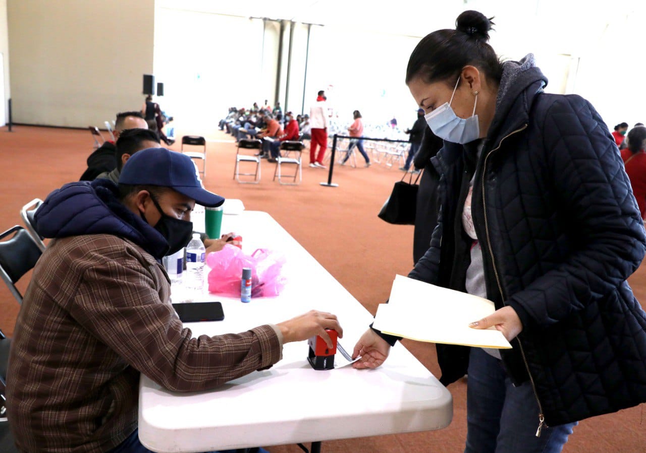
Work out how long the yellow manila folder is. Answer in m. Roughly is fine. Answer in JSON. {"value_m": 0.3}
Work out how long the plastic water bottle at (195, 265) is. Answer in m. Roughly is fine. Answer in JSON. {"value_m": 0.2}
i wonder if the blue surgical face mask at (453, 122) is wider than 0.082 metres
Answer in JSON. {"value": true}
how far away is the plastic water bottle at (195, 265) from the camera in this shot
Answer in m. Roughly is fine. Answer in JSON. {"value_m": 2.4}
